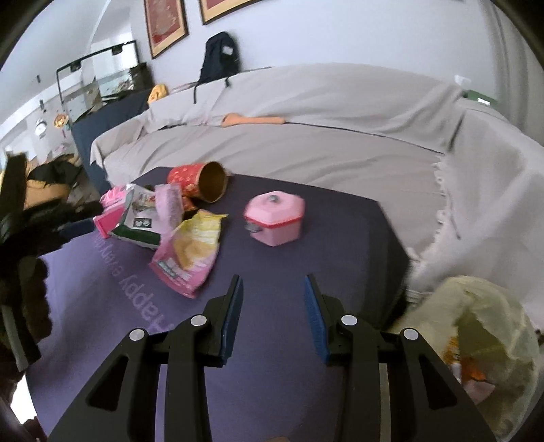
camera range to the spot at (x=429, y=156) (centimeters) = 48.9
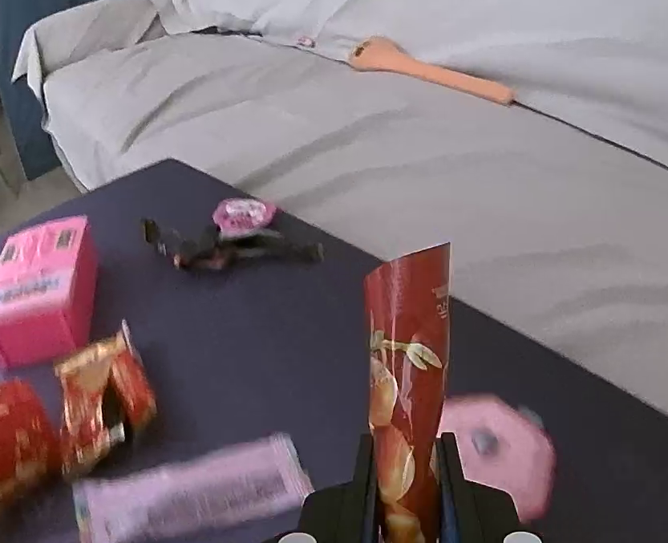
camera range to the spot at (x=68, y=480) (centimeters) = 21.8
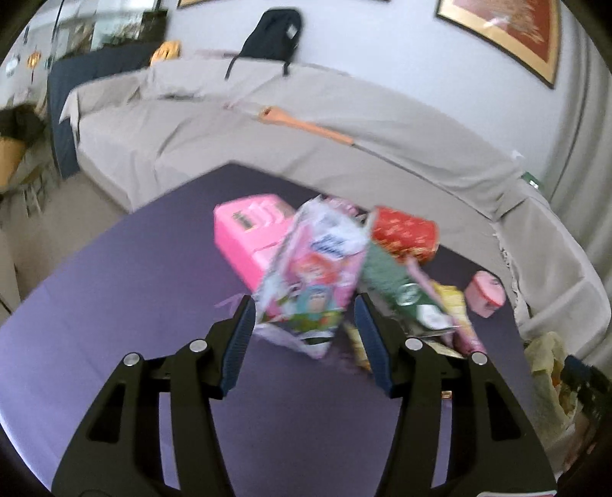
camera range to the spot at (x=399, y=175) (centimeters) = 68.6
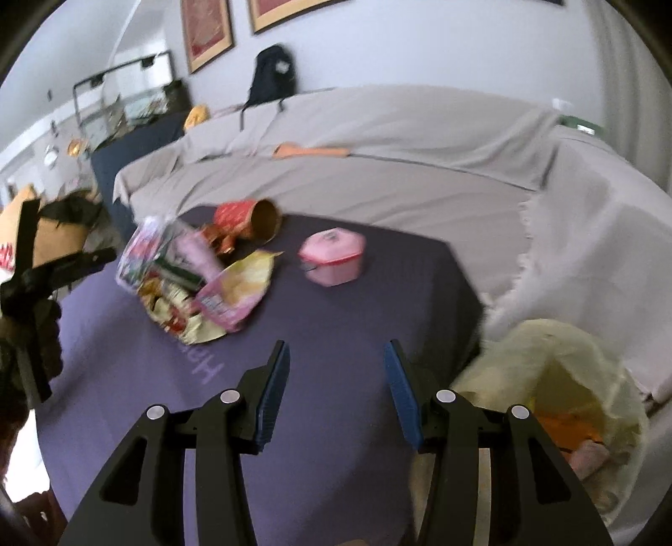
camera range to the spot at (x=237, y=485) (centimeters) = 4.4
